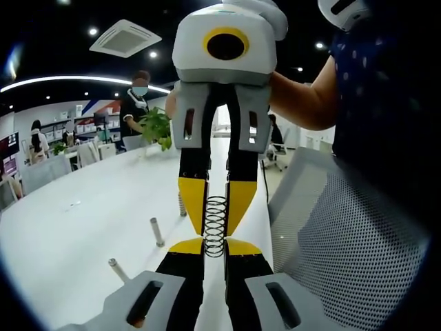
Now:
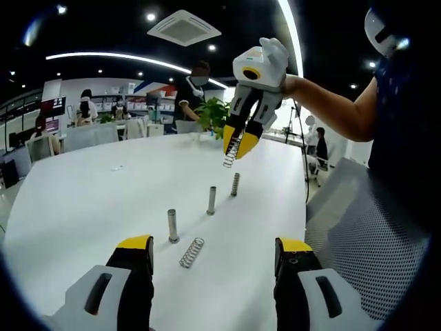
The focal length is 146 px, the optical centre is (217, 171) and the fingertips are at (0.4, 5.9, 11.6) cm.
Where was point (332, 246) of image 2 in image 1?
[304, 251]
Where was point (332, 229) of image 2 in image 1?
[302, 231]
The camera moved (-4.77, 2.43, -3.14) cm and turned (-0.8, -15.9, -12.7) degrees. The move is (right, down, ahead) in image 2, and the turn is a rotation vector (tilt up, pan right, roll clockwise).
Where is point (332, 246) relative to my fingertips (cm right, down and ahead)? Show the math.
In image 1: (304, 251)
Lens distortion: significant, but it mostly cancels in the depth
Without the rotation = (304, 251) rotated by (0.8, 15.9, 12.7) degrees = (343, 292)
Shift in y = 292 − 246 = 46 px
Pixels from centre = 292 − 171 = 121 px
Depth = (focal length × move down − pixels from centre × move ahead) / shift = (146 × 2.43 − 121 × (-3.14)) / 46 = (354.78 − (-379.94)) / 46 = 734.72 / 46 = 16.0 cm
Right of the camera ≈ 18.9 cm
Down from the camera ≈ 12.5 cm
Offset = (right, down, depth) − fingertips = (18.9, 12.5, 16.0) − (0.4, 5.9, 11.6) = (18.5, 6.6, 4.4) cm
Would closing now pinch that exact spot? no
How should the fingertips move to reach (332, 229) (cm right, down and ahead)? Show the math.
In image 1: (302, 231)
Lens distortion: too large to triangulate
Depth ≈ 19.2 cm
Right of the camera ≈ 21.3 cm
Down from the camera ≈ 10.9 cm
Offset = (right, down, depth) − fingertips = (21.3, 10.9, 19.2) − (0.4, 5.9, 11.6) = (20.9, 5.0, 7.6) cm
Would closing now pinch that exact spot? no
